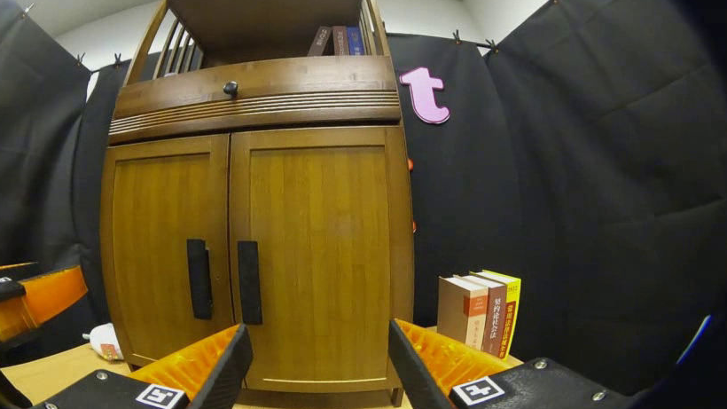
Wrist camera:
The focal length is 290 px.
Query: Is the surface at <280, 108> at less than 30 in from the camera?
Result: Yep
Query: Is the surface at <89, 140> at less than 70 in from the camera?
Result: Yep
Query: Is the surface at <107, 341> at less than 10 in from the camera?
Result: Nope
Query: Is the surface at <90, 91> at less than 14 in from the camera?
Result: Nope
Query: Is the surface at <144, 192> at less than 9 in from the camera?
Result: Nope
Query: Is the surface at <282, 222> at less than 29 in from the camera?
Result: Yep
